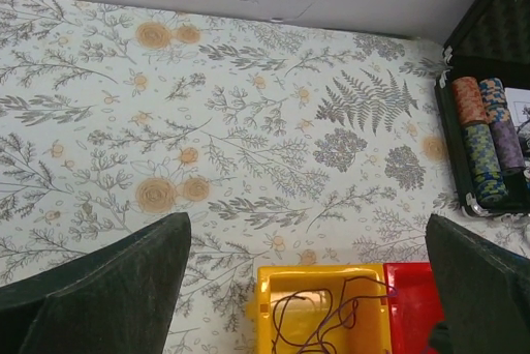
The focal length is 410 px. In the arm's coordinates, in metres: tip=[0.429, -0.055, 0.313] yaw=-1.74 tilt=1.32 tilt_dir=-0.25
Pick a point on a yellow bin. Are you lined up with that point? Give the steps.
Yellow bin: at (363, 345)
Going straight down, the gripper lands at: (221, 309)
Error right in the image ≈ 0.133 m
Error up in the image ≈ -0.032 m
Image right, in the arm's axes = (cos(yaw), sin(yaw)) = (cos(-1.74), sin(-1.74)) = (-0.168, -0.986)
Image up, in the arm's axes = (-sin(yaw), cos(yaw)) = (0.986, -0.168)
Move = error right · image right + error up · image up = 0.133 · (-0.168, -0.986) + (-0.032) · (0.986, -0.168) = (-0.054, -0.126) m
New position = tip + move = (0.429, -0.055) + (-0.054, -0.126) = (0.375, -0.181) m
Length of the move = √((-0.054)² + (-0.126)²) = 0.137 m
Lined up (within 0.02 m)? 0.137 ≥ 0.02, so no
